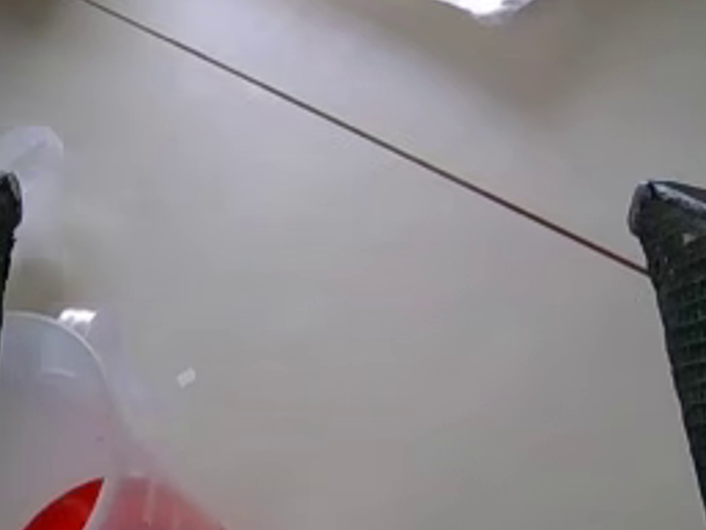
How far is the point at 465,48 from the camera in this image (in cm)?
37.6

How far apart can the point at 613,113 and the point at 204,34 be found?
164mm

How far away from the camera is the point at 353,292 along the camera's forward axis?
32.9 centimetres

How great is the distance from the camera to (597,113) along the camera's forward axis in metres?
0.343

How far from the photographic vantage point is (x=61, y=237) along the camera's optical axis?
374 millimetres

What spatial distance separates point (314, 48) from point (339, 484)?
17.2cm

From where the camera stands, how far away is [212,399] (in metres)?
0.320

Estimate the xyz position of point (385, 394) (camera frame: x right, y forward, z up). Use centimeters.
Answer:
(0.8, 30.6, -3.5)

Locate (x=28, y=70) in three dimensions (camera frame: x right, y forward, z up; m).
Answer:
(-0.135, 0.437, 0.081)

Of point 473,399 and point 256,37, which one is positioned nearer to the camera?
point 473,399

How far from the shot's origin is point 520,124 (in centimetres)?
35.0

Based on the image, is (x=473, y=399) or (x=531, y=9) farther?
(x=531, y=9)

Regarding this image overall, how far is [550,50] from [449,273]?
0.300 ft

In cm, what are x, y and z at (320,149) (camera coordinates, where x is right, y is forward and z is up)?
(-1.2, 36.7, 3.9)

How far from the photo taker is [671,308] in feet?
0.336

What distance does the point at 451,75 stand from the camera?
370mm

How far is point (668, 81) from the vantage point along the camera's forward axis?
1.126ft

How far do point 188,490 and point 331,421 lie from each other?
4.4 cm

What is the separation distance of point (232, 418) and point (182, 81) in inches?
5.87

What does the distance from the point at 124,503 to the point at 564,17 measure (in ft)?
0.757
